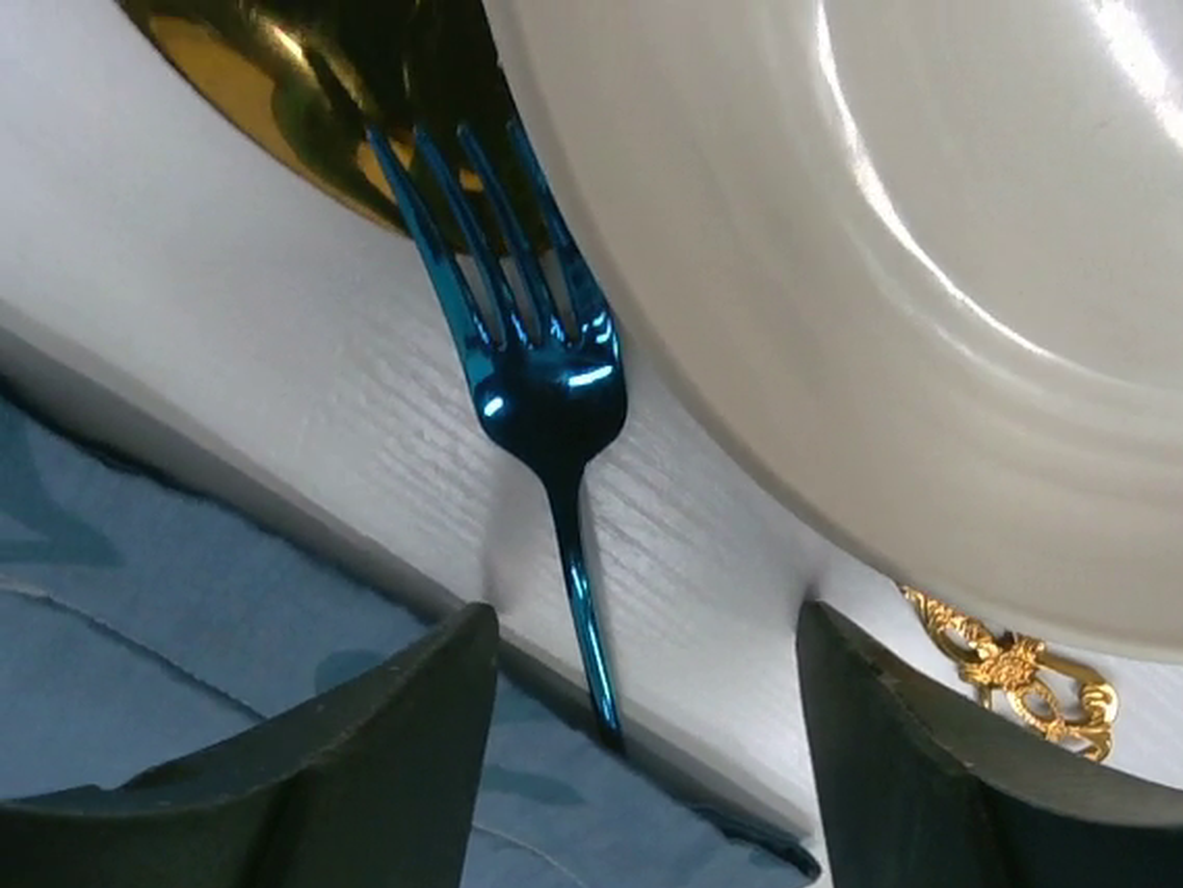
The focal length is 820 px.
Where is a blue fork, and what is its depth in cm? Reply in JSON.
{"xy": [543, 364], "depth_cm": 12.0}
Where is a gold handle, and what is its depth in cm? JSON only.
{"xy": [1001, 664], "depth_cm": 15.2}
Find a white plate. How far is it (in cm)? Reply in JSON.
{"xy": [978, 265], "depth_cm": 10.7}
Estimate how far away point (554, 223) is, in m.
0.108
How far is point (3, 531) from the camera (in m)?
0.139
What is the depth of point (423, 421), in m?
0.128
